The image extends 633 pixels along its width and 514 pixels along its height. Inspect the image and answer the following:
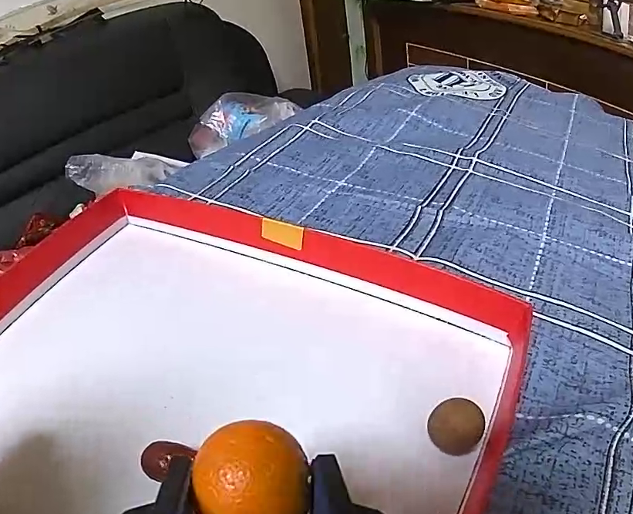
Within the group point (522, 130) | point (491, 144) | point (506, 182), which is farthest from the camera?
point (522, 130)

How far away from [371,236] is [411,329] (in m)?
0.086

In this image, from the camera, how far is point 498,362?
0.196 metres

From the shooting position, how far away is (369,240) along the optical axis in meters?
0.282

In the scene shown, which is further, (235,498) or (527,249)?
(527,249)

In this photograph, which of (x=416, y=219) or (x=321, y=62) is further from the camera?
(x=321, y=62)

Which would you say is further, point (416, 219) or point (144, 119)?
point (144, 119)

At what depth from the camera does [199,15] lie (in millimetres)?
1029

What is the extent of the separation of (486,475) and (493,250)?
160 mm

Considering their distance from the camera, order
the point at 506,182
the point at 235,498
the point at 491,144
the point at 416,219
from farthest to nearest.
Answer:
the point at 491,144 > the point at 506,182 > the point at 416,219 > the point at 235,498

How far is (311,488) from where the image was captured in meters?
0.098

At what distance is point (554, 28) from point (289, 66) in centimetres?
92.5

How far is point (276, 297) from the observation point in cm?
23.0

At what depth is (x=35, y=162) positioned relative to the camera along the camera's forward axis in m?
0.846

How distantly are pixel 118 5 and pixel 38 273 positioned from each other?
110.9 cm

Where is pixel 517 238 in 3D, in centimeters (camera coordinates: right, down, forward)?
(12.5, -1.6, 27.8)

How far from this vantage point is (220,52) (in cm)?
106.7

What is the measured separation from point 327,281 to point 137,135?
2.905 ft

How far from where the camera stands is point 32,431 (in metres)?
0.166

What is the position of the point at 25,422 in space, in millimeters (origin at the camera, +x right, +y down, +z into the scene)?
(-127, 68, 169)

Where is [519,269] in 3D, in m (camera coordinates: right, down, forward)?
(0.116, 0.003, 0.254)

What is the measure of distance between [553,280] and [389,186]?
0.135 meters

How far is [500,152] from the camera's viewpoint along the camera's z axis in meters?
0.378
